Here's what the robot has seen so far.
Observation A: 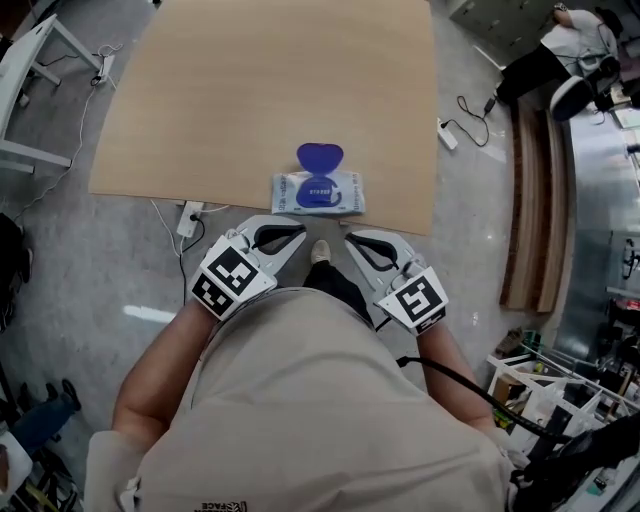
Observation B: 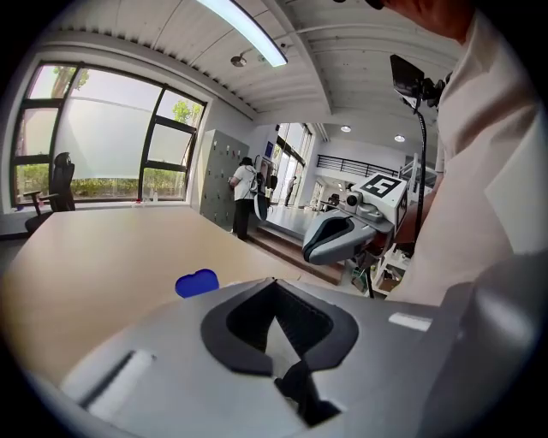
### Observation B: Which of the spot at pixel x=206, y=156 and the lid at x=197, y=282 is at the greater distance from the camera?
spot at pixel x=206, y=156

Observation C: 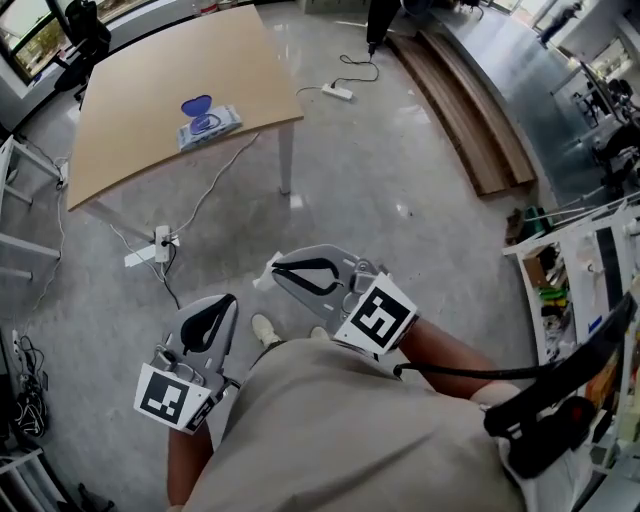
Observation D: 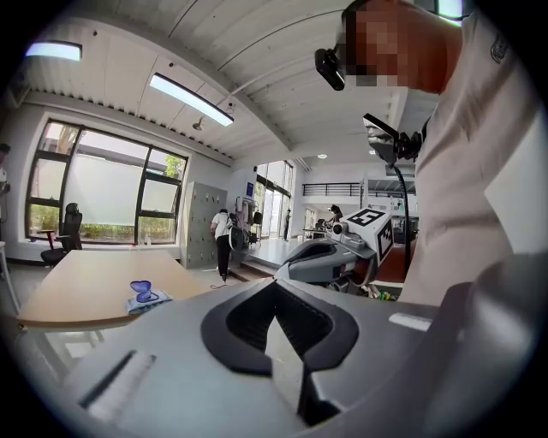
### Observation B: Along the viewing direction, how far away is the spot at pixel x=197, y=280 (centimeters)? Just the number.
26

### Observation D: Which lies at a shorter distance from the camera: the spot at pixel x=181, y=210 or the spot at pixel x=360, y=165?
spot at pixel x=181, y=210

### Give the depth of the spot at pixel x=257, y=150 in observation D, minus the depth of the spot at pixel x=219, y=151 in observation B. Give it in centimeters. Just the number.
93

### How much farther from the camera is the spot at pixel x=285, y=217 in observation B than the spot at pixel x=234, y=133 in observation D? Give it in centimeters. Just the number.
141

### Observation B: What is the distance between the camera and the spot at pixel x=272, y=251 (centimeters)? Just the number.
222

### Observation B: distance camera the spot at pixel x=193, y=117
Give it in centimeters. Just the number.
206

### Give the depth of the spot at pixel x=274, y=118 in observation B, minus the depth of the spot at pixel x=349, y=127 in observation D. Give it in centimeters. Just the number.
81

